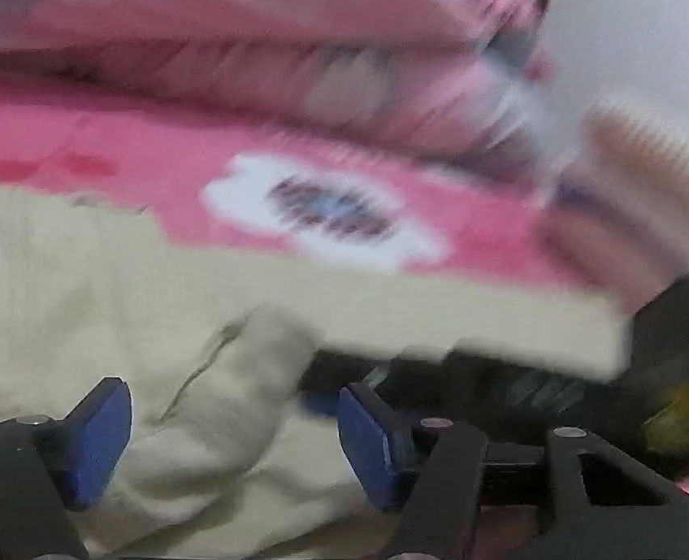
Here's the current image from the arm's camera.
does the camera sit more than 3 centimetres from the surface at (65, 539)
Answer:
Yes
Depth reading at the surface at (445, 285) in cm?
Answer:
45.3
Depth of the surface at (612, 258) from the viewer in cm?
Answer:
71.3
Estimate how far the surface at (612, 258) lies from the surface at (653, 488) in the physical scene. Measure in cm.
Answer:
69.7
